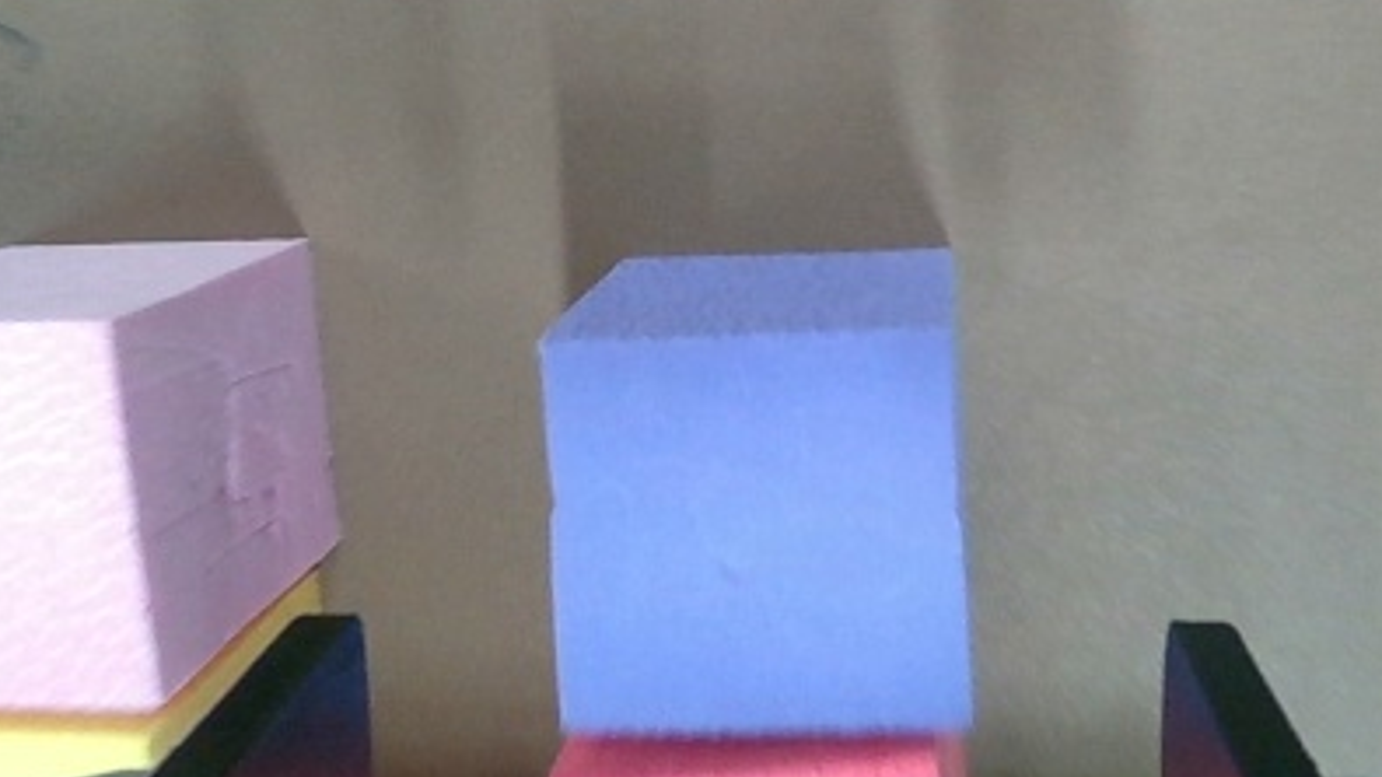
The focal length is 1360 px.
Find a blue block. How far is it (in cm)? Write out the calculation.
Location: (750, 414)
Endpoints: (556, 505), (958, 487)
Span in pixels = sqrt((958 - 556)^2 + (505 - 487)^2) = 402 px
Physical span: about 5.4 cm
Depth = focal length * physical span / span in pixels = 1360 * 5.4 / 402 = 18.3 cm
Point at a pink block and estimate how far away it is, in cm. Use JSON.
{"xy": [36, 467], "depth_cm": 19.4}
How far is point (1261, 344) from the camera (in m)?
0.243
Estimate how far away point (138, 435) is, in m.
0.196
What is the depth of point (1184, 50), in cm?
23.6
